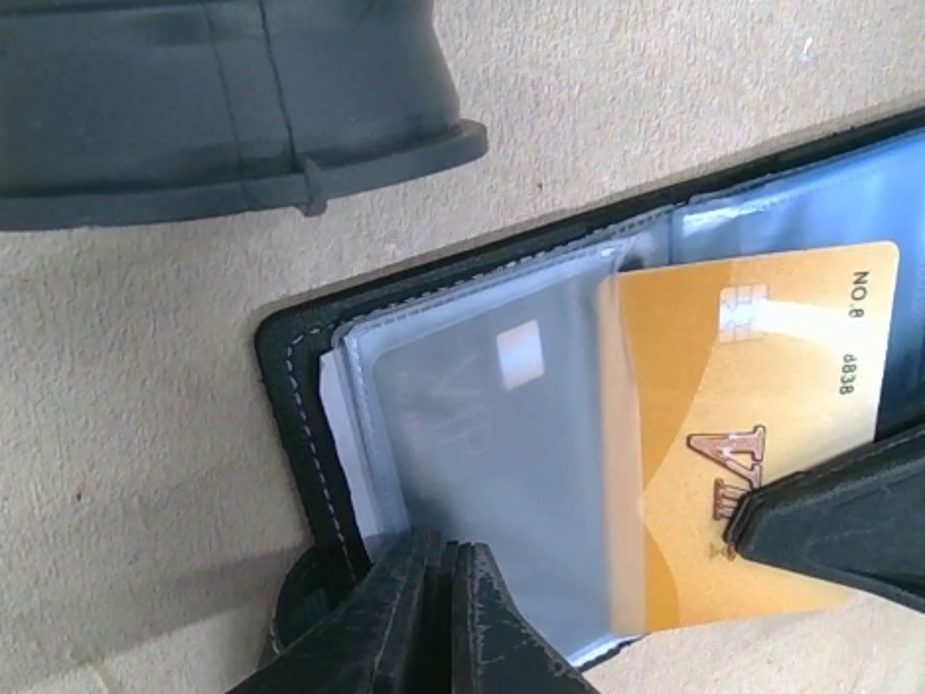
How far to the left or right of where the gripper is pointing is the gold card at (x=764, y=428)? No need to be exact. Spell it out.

Right six centimetres.

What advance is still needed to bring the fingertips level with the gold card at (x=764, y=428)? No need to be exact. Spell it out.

Three centimetres.

